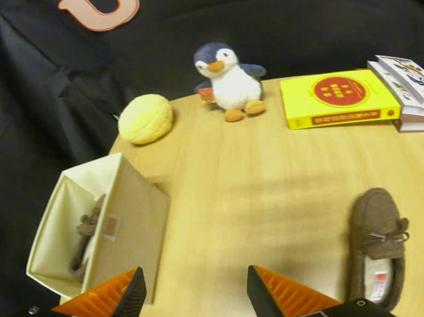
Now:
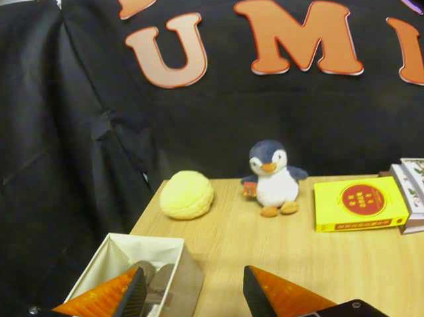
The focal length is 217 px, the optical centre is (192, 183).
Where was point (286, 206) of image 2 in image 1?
[250, 105]
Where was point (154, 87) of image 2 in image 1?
[98, 33]
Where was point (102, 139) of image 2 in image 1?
[63, 94]
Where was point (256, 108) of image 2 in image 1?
[199, 23]
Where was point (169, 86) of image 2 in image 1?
[110, 27]
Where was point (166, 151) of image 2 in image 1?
[131, 88]
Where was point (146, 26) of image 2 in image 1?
out of view
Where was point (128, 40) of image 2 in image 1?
[61, 5]
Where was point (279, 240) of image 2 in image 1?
[249, 144]
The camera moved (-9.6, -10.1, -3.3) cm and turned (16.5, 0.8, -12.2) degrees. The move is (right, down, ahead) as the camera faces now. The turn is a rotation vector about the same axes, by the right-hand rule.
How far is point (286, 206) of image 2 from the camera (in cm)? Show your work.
Same point in image 1: (250, 105)
Lens distortion: too large to triangulate
Depth by eye: about 54.6 cm
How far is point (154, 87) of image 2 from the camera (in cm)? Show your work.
Same point in image 1: (98, 33)
Lens distortion: too large to triangulate
Depth by eye: about 76.4 cm
